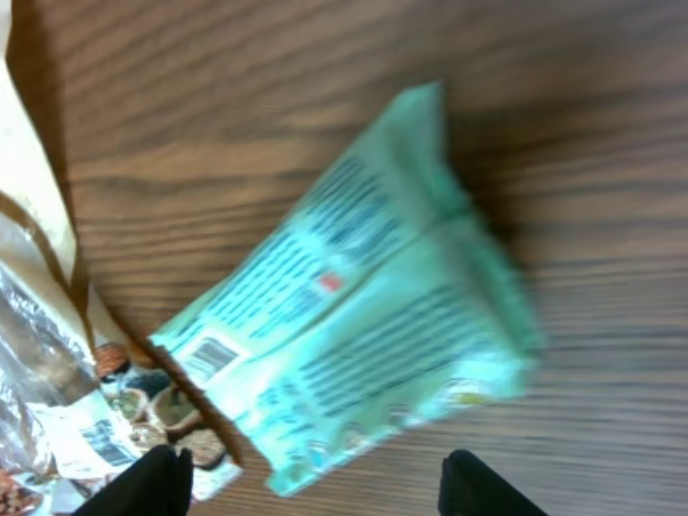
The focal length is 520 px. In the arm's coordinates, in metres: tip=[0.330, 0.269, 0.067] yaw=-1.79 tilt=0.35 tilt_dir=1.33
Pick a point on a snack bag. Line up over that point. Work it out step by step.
Snack bag: pixel (361, 334)
Going straight down, the gripper lands at: (378, 350)
Gap right in the image: about -0.005 m
Gap up in the image: about 0.003 m
Image right, in the arm's axes = (cos(yaw), sin(yaw)) = (cos(-1.79), sin(-1.79)) = (-0.217, -0.976)
Image up, in the arm's axes = (-sin(yaw), cos(yaw)) = (0.976, -0.217)
Move = gap right * image right + gap up * image up = -0.005 * (-0.217, -0.976) + 0.003 * (0.976, -0.217) = (0.004, 0.004) m
Target = tip + move = (0.330, 0.269) + (0.004, 0.004) = (0.334, 0.273) m
Length of the move = sqrt(0.004^2 + 0.004^2) = 0.006 m
Lined up to begin with (within 0.02 m)? 0.006 < 0.02, so yes
